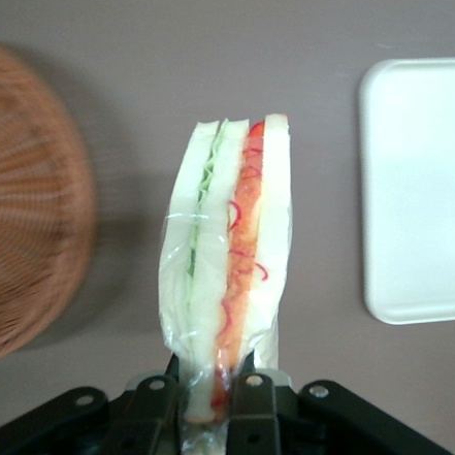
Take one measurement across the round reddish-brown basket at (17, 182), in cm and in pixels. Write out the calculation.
Real size ≈ 24.0 cm
Edge pixels: (18, 61), (18, 347)
Size in the image = 347 - 61 = 286 px
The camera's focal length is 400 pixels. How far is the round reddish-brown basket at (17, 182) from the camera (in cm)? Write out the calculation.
Distance = focal length · real size / size in the image = 400 · 24.0 / 286 = 33.6 cm
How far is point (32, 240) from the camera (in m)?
0.372
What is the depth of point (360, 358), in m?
0.430
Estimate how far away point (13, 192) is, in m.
0.366
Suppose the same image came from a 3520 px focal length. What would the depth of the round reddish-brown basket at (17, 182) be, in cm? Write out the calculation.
Distance = focal length · real size / size in the image = 3520 · 24.0 / 286 = 295.4 cm
